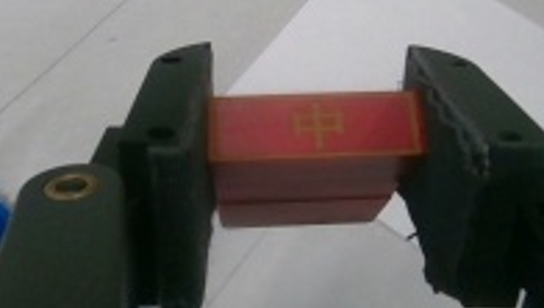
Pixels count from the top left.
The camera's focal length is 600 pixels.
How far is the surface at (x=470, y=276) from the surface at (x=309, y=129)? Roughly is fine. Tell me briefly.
Best guess: 3 cm.
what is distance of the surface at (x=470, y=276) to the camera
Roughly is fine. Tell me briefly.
Estimated at 9 cm.
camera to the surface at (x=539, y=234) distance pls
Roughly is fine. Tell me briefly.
Its depth is about 8 cm.
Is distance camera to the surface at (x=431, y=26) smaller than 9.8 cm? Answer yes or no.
no
